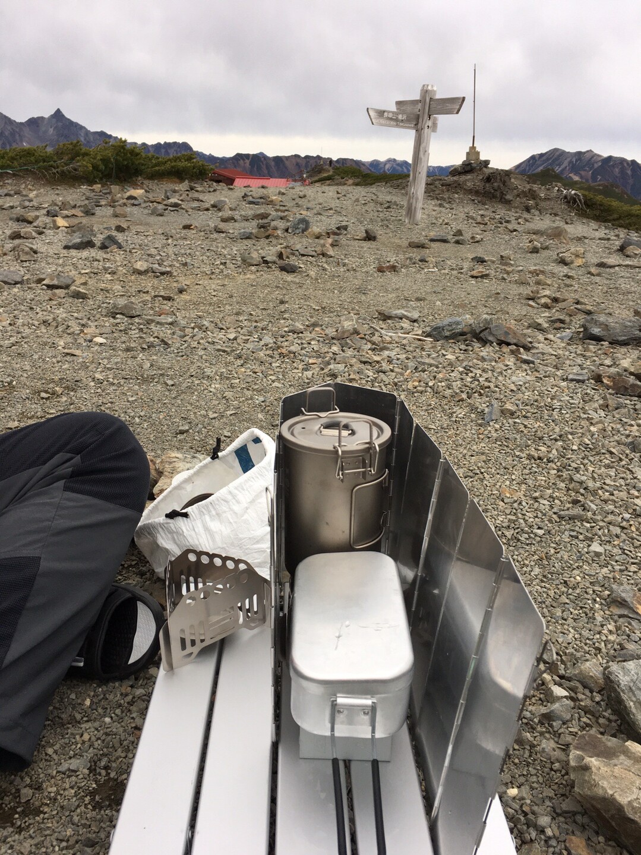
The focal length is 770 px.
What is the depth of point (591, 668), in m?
0.826
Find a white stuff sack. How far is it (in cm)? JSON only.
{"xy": [218, 511], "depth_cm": 85.9}
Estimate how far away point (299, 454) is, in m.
0.703
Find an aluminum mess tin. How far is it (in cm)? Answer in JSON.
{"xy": [350, 640], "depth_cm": 61.8}
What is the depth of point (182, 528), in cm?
86.9
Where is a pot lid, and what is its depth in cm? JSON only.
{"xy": [334, 432], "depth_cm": 71.4}
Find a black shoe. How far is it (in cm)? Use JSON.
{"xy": [120, 636], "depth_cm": 80.5}
